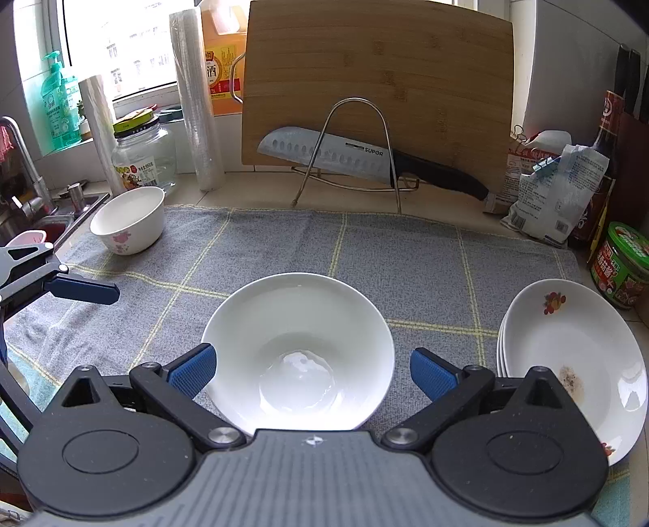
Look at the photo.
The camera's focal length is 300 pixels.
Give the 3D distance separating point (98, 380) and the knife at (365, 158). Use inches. The distance is about 13.8 in.
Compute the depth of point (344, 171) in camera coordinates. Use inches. It's roughly 14.4 in from the lens.
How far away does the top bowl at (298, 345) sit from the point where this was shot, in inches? The camera is 7.1 in from the top bowl at (298, 345).
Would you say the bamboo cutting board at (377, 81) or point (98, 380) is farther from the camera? The bamboo cutting board at (377, 81) is the more distant one.
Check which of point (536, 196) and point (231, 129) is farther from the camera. Point (231, 129) sits farther back.
